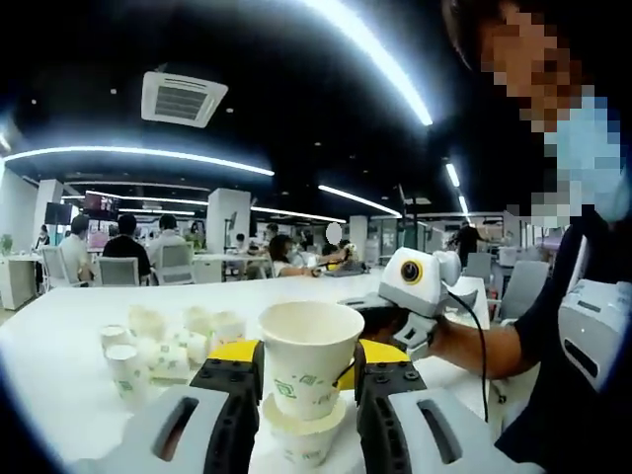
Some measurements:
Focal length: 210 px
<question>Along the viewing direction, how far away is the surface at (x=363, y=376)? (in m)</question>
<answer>0.074</answer>
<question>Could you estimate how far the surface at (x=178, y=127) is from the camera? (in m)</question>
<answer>2.155</answer>
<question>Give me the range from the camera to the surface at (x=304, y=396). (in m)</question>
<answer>0.114</answer>
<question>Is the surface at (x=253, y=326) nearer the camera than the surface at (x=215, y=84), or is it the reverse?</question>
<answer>surface at (x=253, y=326)</answer>
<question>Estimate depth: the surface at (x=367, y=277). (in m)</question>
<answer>1.355</answer>
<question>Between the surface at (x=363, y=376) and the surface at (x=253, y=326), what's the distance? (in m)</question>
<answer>0.502</answer>
